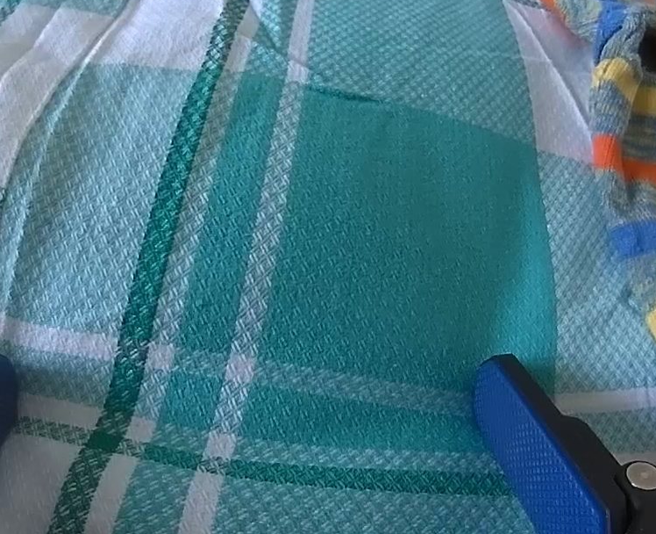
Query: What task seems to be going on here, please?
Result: The gripper may be about to handle the knitted item on the cloth, though it isn't holding anything in view and the task isn't certain.
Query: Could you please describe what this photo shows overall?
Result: A teal and white checked cloth with darker green stripes fills most of the view. A knitted item with grey, yellow, orange and blue stripes lies at the upper right. Parts of a blue and black gripper show at the lower right and the left edge.
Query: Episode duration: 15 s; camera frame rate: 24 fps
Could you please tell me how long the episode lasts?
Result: 15 s
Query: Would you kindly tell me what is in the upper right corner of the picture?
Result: A multicoloured striped knitted item
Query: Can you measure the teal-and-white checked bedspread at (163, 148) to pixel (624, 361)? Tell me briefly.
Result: Taking depth into account, the teal-and-white checked bedspread at (163, 148) and pixel (624, 361) are 11.1 cm apart.
